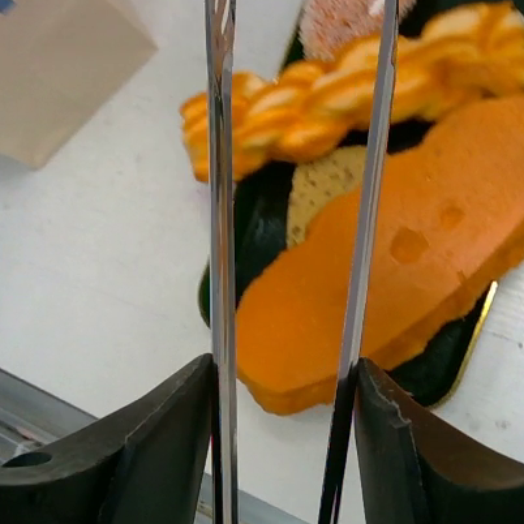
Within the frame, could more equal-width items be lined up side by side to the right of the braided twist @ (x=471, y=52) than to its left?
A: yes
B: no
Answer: B
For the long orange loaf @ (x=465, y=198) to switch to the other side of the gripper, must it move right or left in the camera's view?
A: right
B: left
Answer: B
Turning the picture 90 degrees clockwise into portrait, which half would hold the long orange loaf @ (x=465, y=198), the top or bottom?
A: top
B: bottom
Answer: B
